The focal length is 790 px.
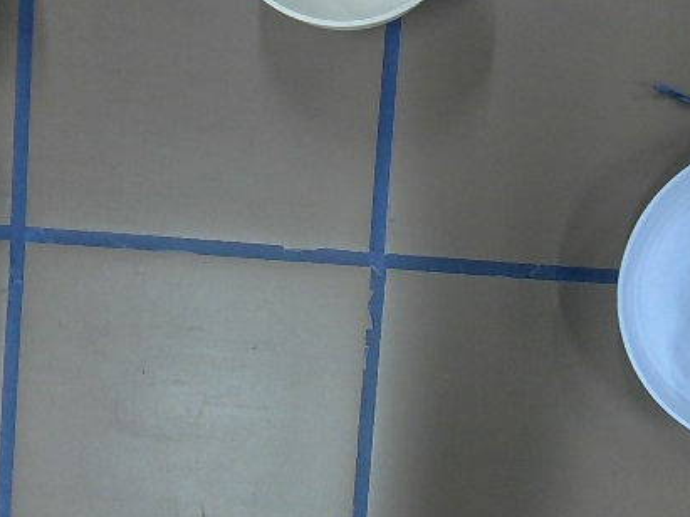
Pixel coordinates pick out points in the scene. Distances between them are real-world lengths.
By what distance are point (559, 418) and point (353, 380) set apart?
14.2 centimetres

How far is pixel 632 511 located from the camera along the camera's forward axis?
1.709ft

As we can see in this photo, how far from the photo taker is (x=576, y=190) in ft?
1.668

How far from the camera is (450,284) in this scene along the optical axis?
517mm

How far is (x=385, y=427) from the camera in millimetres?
525

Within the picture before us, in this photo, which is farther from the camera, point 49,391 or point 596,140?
point 49,391

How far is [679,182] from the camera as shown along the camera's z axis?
487 millimetres

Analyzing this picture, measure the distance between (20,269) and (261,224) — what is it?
0.162 m

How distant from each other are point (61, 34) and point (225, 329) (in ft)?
0.711

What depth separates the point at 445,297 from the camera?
0.517m

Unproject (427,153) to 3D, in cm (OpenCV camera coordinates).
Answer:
(5.4, -6.8, 51.2)

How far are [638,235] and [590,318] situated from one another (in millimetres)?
64

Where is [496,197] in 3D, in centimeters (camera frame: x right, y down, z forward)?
(9.9, -4.0, 51.1)

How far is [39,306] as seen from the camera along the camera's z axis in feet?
1.754

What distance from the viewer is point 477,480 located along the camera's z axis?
1.717 ft

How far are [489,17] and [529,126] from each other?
7.4 centimetres

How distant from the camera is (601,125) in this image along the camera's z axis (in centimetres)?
50.4

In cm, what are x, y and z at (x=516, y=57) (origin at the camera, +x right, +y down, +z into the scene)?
(11.0, -12.9, 50.4)

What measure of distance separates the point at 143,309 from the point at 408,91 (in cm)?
22.6
